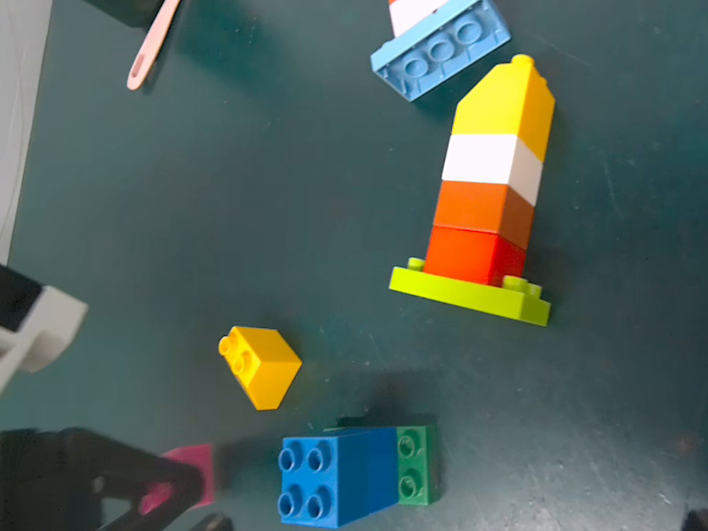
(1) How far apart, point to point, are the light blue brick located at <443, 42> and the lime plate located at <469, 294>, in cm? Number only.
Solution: 12.5
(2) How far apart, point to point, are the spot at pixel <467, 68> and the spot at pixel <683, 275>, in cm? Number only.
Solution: 14.8
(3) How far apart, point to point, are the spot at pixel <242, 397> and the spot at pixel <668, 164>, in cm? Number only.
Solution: 26.3
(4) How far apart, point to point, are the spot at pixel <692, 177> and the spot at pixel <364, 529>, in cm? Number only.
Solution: 21.1
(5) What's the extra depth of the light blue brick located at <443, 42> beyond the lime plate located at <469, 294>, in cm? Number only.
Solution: 5.1
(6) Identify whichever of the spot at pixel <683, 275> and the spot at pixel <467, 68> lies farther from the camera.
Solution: spot at pixel <467, 68>
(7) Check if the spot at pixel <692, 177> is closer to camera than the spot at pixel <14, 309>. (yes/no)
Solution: yes
